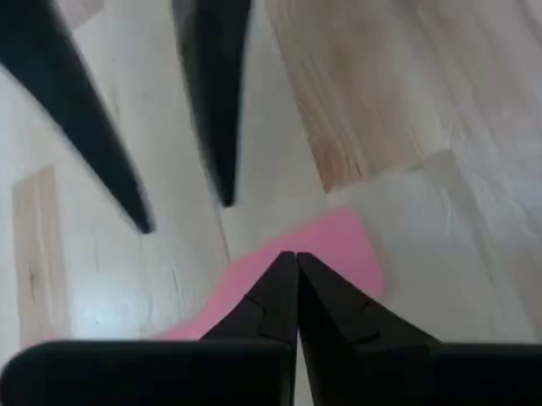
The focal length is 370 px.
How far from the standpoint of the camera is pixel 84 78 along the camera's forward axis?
82 mm

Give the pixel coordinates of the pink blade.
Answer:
(324, 250)

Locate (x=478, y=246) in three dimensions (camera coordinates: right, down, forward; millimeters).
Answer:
(62, 13, 110)

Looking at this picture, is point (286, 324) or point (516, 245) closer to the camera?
point (286, 324)

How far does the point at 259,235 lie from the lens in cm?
14.0

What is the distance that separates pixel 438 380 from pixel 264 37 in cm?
14.8

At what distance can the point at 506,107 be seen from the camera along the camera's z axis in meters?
0.113

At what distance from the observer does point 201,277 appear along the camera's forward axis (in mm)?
148

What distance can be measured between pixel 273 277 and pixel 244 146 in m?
0.079

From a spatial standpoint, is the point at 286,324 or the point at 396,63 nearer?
the point at 286,324

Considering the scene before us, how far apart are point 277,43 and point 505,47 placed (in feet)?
0.266

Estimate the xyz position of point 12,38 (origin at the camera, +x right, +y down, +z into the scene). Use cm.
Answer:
(-5.3, -3.4, 7.4)

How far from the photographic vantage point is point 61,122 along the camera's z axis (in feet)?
0.269

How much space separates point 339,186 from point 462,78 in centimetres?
5.2

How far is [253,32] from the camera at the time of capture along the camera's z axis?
15.7cm

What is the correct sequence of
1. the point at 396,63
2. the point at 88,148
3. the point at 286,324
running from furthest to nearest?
the point at 396,63, the point at 88,148, the point at 286,324

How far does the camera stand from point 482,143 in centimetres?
11.4

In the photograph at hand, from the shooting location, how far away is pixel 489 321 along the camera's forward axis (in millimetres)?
106
